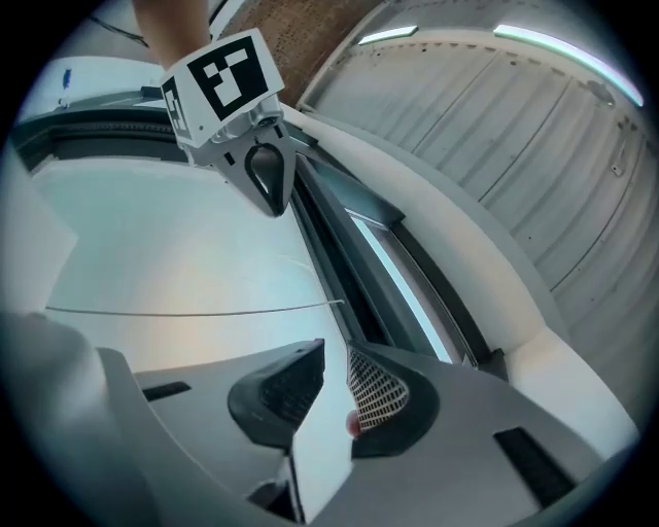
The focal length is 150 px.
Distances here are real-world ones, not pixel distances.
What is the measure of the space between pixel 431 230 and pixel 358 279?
0.79 meters

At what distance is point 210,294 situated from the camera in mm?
159

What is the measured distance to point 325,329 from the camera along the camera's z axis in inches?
8.74

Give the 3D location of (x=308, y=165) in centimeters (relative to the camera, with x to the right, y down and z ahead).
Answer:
(-6.3, -25.0, 35.0)

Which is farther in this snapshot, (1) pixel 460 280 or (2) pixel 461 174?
(2) pixel 461 174

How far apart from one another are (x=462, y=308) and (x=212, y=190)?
3.281ft

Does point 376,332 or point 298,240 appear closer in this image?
point 376,332

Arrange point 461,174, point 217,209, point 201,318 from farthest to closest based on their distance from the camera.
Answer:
point 461,174
point 217,209
point 201,318

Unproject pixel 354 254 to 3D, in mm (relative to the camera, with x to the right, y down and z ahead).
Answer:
(27, -12, 196)

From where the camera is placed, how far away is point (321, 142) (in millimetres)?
1635

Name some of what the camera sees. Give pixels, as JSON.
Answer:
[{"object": "cord", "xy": [185, 314]}]

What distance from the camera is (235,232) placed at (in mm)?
237

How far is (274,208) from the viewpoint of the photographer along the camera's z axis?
5.36 inches

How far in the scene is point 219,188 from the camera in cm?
27.3

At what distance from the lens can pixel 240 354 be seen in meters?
0.14

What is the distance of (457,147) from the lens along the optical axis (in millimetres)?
808

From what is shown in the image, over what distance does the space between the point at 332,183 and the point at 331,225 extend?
14.66 inches

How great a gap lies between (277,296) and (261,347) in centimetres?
7.4
